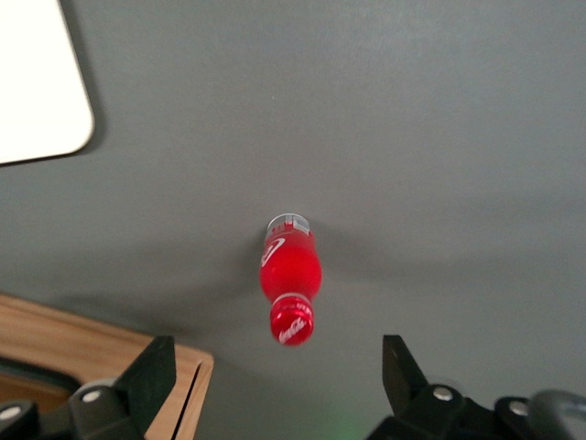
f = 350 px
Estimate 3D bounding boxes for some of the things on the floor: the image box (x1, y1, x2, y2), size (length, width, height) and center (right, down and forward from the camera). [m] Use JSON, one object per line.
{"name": "red coca-cola bottle", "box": [260, 214, 321, 346], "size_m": [0.046, 0.042, 0.174], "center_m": [-0.003, 0.032, 0.304]}

